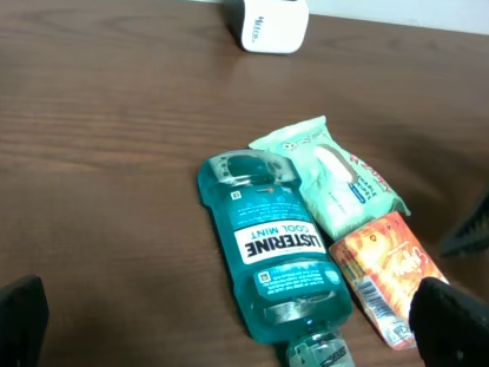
What is the depth value of the blue mouthwash bottle at column 290, row 288?

I'd estimate 8.3 in.

What lateral offset do the fingertips have to make up to be aligned with the snack packet at column 382, row 259?

For the snack packet at column 382, row 259: 3.9 in right.

Which way is the blue mouthwash bottle at column 290, row 288, left or right of the gripper jaws?

Confirmed: right.

